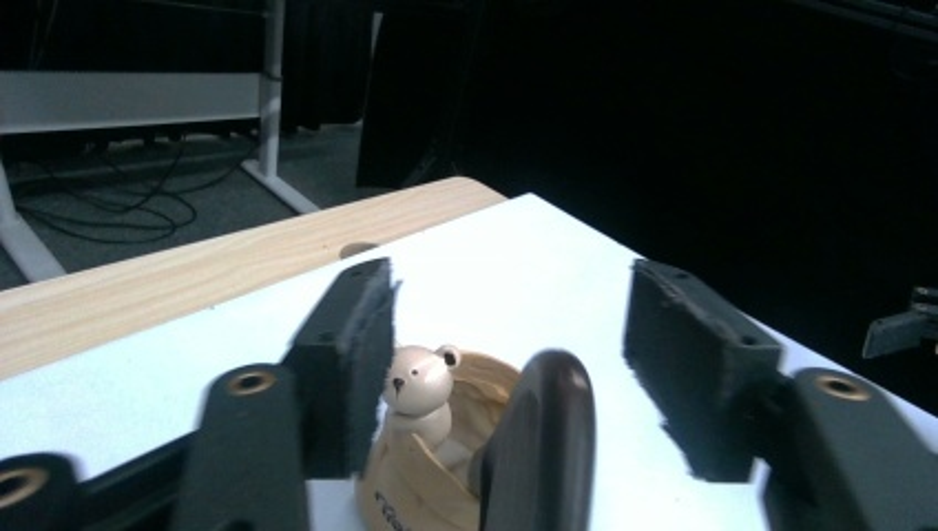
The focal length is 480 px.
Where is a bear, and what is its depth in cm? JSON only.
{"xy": [419, 381], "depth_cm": 17.0}
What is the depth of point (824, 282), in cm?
114.0
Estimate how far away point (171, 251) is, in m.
0.369
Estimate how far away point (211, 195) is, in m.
1.579
